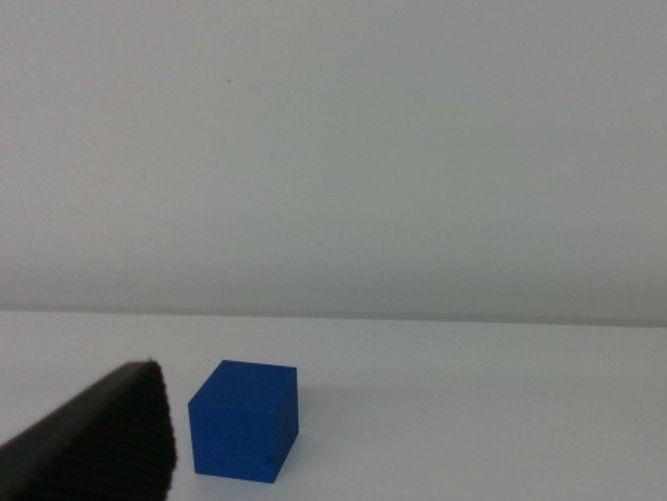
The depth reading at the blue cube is 404 mm.
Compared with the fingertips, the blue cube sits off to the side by 101 mm left.
